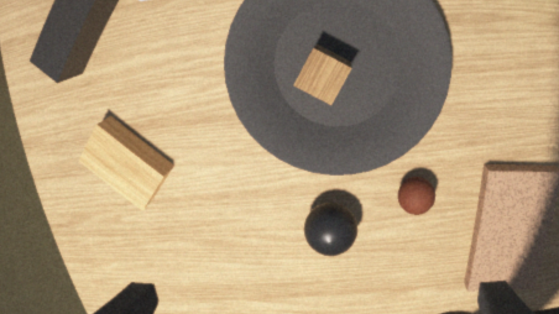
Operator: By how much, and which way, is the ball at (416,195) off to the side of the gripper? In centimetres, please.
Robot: 7.4 right
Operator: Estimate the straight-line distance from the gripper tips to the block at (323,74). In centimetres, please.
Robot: 29.4
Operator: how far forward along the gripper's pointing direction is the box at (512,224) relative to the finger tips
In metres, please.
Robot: 0.324
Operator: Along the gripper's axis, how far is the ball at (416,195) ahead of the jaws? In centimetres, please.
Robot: 30.3
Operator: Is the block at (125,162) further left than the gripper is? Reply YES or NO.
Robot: YES
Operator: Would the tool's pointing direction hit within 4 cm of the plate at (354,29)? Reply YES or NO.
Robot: NO
